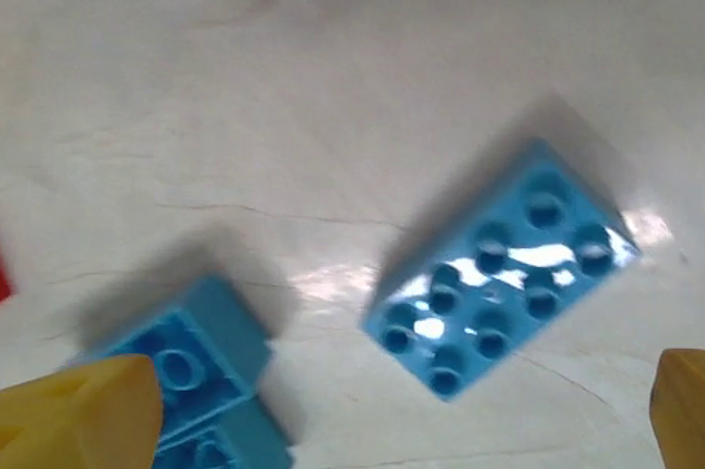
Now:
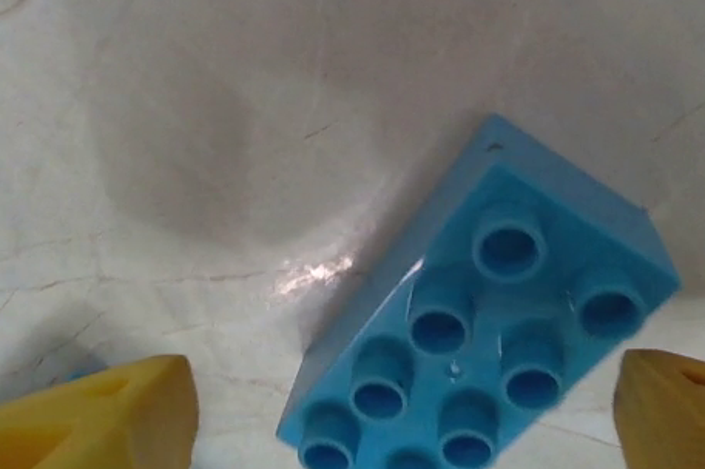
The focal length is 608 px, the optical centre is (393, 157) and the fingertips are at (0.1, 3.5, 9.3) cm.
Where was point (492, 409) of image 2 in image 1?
[509, 322]
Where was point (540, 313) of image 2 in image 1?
[553, 261]
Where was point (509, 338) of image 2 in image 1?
[529, 275]
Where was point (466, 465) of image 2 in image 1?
[489, 355]
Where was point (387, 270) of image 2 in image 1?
[450, 227]
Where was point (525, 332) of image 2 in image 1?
[540, 272]
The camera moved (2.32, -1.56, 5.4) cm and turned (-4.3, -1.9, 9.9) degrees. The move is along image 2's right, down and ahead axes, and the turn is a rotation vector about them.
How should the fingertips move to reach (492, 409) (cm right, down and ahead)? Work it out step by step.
In image 1: (509, 322)
Lens distortion: small
Corrected for the turn = (509, 322) rotated by (4.3, 1.9, -9.9) degrees = (551, 251)
Shift in y = 251 - 409 = -158 px
Pixels from centre = 251 - 157 = 94 px
Depth = (focal length * move down - pixels from centre * move ahead) / shift = (608 * (-1.56) - 94 * 5.4) / (-158) = (-948.48 - 507.6) / (-158) = -1456.08 / (-158) = 9.2 cm
Right of the camera = (x - centre x) * depth / focal length = (492 - 393) * 9.2 / 608 = 1.5 cm
Down from the camera = (y - centre y) * depth / focal length = (409 - 157) * 9.2 / 608 = 3.8 cm
Offset = (right, down, depth) - fingertips = (1.5, 3.8, 9.2) - (0.1, 3.5, 9.3) = (1.4, 0.3, -0.1) cm
Between the fingers? yes
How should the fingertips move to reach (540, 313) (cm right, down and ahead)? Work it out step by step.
In image 1: (553, 261)
Lens distortion: small
Corrected for the turn = (553, 261) rotated by (4.3, 1.9, -9.9) degrees = (585, 185)
Shift in y = 185 - 313 = -128 px
Pixels from centre = 185 - 157 = 28 px
Depth = (focal length * move down - pixels from centre * move ahead) / shift = (608 * (-1.56) - 28 * 5.4) / (-128) = (-948.48 - 151.2) / (-128) = -1099.68 / (-128) = 8.6 cm
Right of the camera = (x - centre x) * depth / focal length = (540 - 393) * 8.6 / 608 = 2.1 cm
Down from the camera = (y - centre y) * depth / focal length = (313 - 157) * 8.6 / 608 = 2.2 cm
Offset = (right, down, depth) - fingertips = (2.1, 2.2, 8.6) - (0.1, 3.5, 9.3) = (2.0, -1.3, -0.7) cm
Between the fingers? maybe
